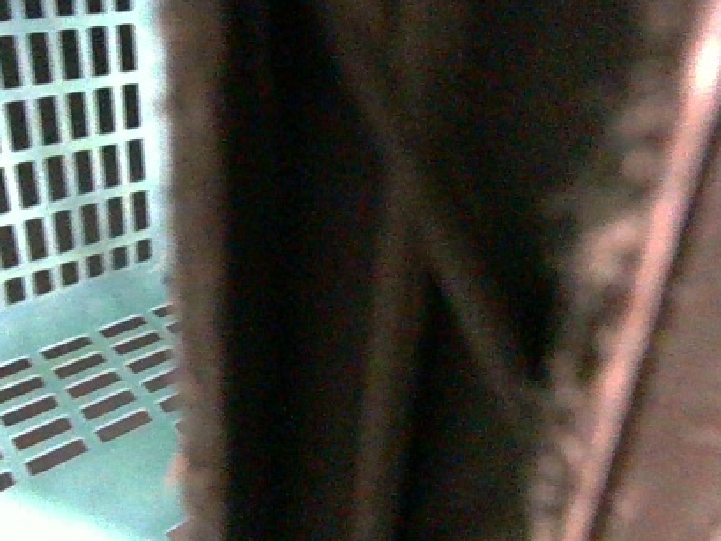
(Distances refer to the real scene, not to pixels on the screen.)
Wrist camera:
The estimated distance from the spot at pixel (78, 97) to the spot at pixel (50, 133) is 1.9 centimetres.
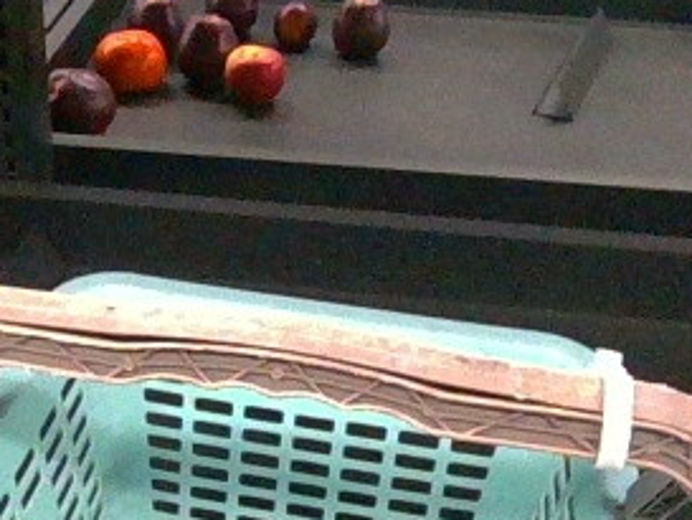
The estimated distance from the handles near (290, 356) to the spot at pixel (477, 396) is 5.5 centimetres.
